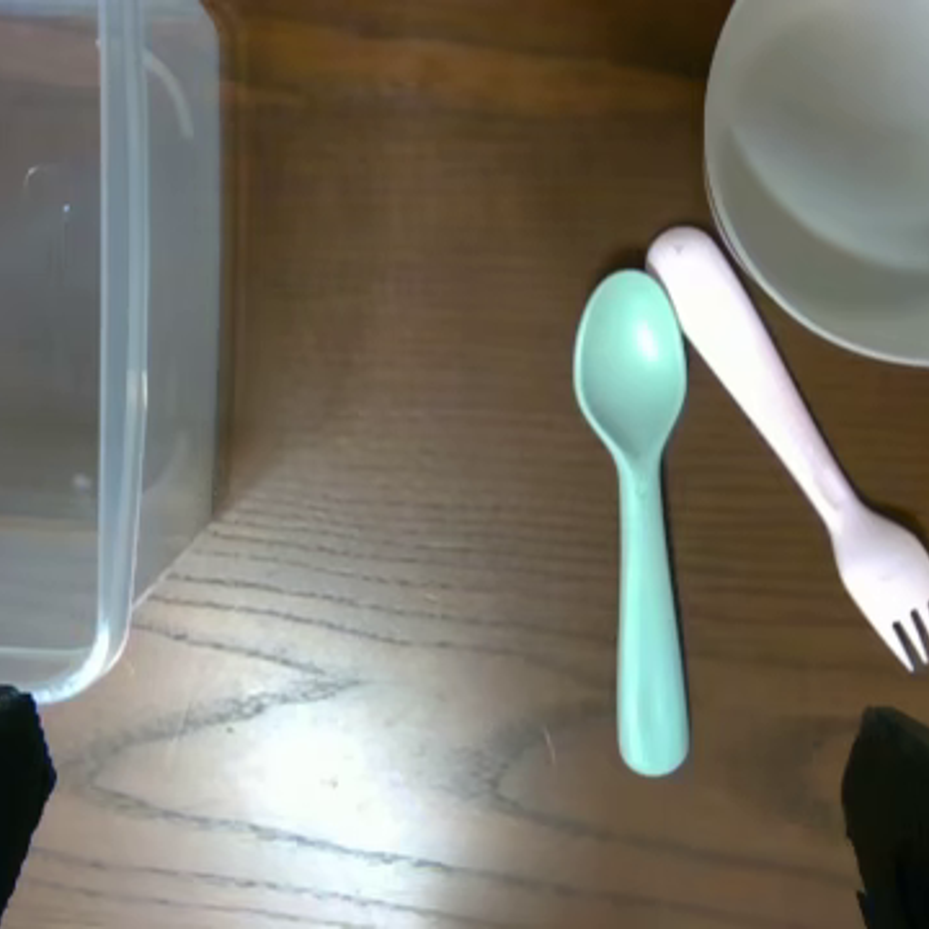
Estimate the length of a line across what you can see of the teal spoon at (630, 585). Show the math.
Actual size ≈ 16.0 cm
Edges: (630, 269), (630, 767)
Size in the image = 767 - 269 = 498 px
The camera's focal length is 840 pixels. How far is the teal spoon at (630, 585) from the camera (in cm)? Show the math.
Distance = focal length * actual size / size in the image = 840 * 16.0 / 498 = 27.0 cm
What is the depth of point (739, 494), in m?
0.261
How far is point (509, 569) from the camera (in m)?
0.270
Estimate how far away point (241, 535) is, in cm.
27.4
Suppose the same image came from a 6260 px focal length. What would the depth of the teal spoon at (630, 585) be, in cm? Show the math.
Distance = focal length * actual size / size in the image = 6260 * 16.0 / 498 = 201.1 cm
